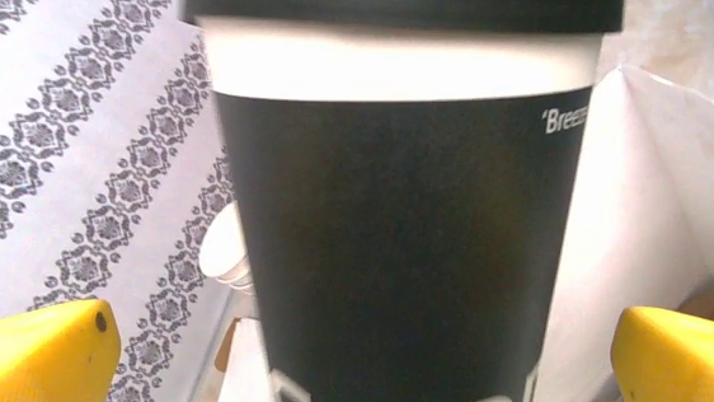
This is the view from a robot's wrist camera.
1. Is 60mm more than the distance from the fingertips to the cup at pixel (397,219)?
yep
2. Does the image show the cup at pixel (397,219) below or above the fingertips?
above
